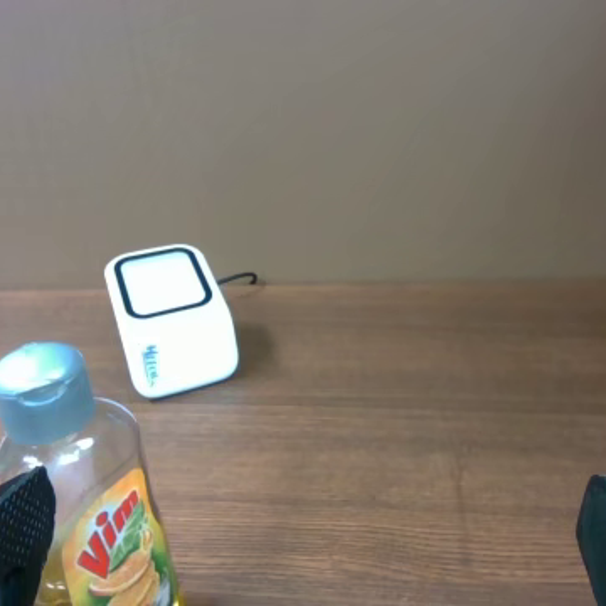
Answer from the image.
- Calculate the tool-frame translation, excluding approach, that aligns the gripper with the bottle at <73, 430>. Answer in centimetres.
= left 8.5, then down 4.9
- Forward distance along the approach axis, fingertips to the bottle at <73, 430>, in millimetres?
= 82
